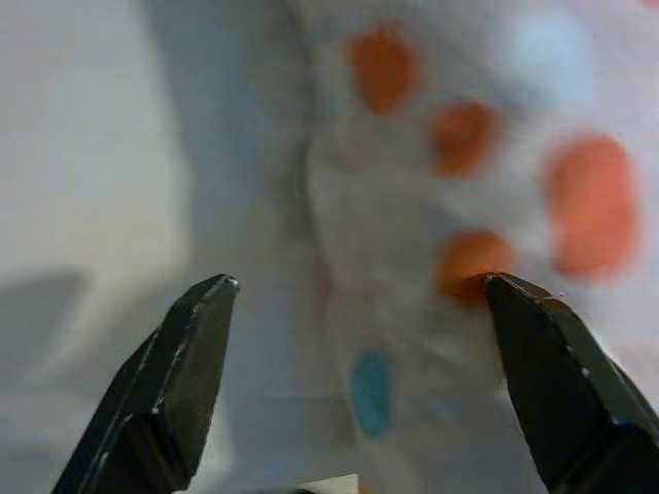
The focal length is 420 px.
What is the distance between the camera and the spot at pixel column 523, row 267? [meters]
It's roughly 0.104 meters from the lens.
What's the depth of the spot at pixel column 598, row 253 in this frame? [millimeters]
I'd estimate 100 millimeters.
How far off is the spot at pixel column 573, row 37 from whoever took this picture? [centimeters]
It's roughly 9.7 centimeters from the lens.
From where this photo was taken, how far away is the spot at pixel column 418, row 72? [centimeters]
The spot at pixel column 418, row 72 sits about 10.7 centimeters away.
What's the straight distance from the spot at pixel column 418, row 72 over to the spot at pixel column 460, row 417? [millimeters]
The distance is about 89 millimeters.
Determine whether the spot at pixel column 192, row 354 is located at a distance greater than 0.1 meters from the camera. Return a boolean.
False
